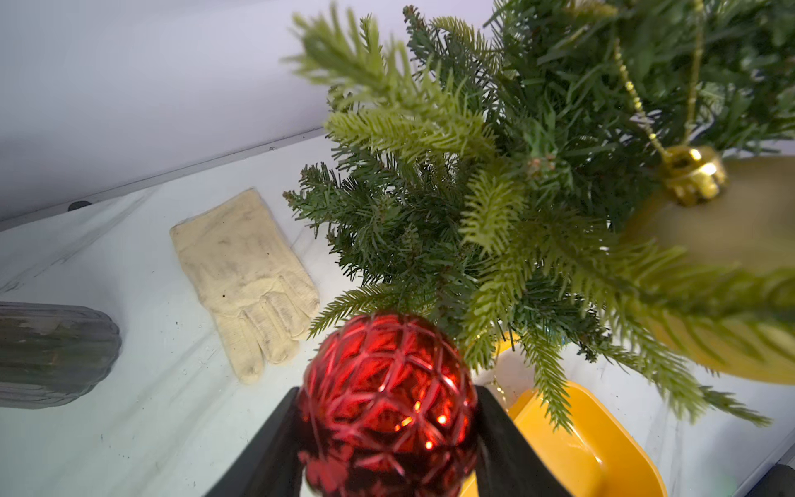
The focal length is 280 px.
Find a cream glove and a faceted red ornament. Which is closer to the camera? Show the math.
Cream glove: pixel (241, 266), depth ≈ 40.1 cm
Faceted red ornament: pixel (387, 397), depth ≈ 6.8 cm
Compare the depths: 6.8 < 40.1
Closer: faceted red ornament
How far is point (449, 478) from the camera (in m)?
0.067
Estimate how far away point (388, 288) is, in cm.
20.2
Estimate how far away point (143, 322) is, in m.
0.368
